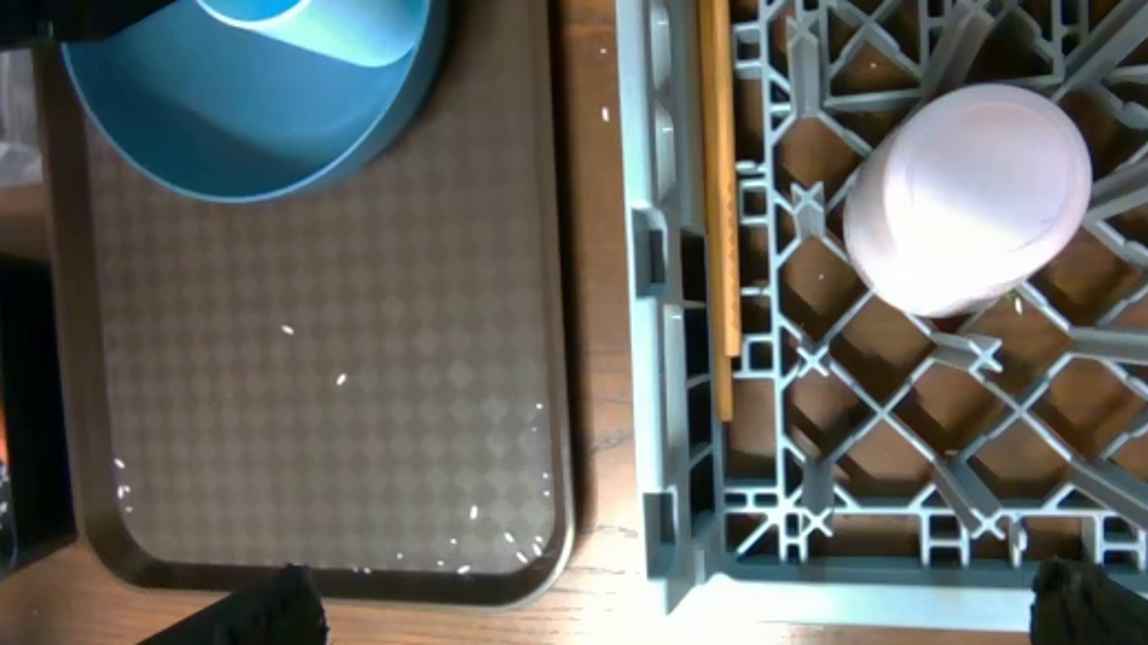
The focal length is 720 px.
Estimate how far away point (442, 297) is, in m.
0.360
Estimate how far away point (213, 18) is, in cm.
37.5
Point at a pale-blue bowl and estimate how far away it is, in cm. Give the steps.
Pixel: (243, 120)
Edge pixels: (91, 115), (436, 74)
Apparent size = √((436 - 91)² + (115 - 74)²) = 347 px
Physical size ≈ 17.1 cm
Depth = focal length · physical size / apparent size = 720 · 17.1 / 347 = 35.5 cm
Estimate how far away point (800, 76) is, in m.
0.303
